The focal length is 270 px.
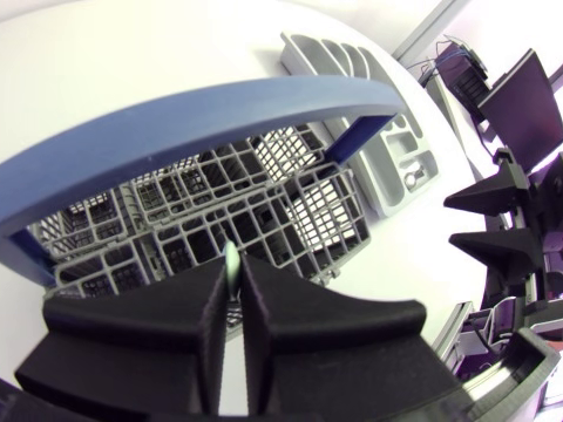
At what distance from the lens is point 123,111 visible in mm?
53

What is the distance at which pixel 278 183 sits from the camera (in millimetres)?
180

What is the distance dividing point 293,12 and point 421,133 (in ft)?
1.505

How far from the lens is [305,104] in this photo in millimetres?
80

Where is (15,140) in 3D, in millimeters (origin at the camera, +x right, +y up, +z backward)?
(-309, 79, -186)

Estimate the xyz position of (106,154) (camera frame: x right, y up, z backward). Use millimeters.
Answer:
(-39, 12, -49)

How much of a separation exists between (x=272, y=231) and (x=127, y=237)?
90 millimetres

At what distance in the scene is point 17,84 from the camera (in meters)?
0.196

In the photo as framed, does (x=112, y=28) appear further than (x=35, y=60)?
Yes

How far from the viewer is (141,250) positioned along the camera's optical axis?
0.126 metres

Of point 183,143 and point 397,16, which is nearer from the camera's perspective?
point 183,143

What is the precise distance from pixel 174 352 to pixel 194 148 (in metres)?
0.046

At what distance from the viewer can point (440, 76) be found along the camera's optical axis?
1076mm

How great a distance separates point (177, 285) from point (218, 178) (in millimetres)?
114

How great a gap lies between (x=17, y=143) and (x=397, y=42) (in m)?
1.508

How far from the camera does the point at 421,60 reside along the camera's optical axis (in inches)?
47.16

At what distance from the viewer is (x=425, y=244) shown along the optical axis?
454 mm

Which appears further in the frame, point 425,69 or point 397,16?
point 425,69

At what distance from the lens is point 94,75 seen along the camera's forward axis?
26.2cm

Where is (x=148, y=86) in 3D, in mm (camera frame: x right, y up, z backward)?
(-176, 170, -297)

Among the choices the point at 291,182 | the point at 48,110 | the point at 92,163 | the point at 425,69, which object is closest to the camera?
the point at 92,163

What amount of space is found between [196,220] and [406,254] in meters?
0.380

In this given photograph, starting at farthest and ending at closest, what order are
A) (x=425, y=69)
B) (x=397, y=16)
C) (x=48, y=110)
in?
(x=425, y=69) → (x=397, y=16) → (x=48, y=110)
